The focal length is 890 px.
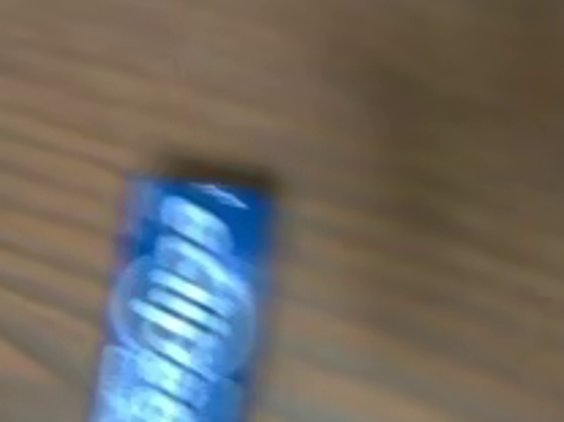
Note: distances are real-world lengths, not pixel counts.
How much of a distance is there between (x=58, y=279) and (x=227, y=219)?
0.193 feet

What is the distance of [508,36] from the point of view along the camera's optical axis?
0.271m

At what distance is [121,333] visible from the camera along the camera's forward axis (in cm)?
23.9

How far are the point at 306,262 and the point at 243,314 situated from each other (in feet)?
0.106

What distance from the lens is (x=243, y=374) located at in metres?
0.258

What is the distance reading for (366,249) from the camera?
0.858 feet

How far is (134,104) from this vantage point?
275 mm

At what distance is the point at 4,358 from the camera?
0.864 ft

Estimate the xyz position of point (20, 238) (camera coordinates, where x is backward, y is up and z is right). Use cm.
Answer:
(-27.0, -0.9, -7.7)

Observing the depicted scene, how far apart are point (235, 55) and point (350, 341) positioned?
0.308 feet

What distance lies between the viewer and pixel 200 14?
0.279 metres

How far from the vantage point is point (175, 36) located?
27.9 cm

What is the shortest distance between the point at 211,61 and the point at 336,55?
0.126ft

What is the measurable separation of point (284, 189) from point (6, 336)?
0.092 meters

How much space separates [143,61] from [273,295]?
0.083 metres

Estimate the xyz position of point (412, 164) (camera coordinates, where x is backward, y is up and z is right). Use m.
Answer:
(-0.265, 0.014, 0.040)

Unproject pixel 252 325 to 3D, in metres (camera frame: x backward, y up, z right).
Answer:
(-0.260, -0.034, -0.008)

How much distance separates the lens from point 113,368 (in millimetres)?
237
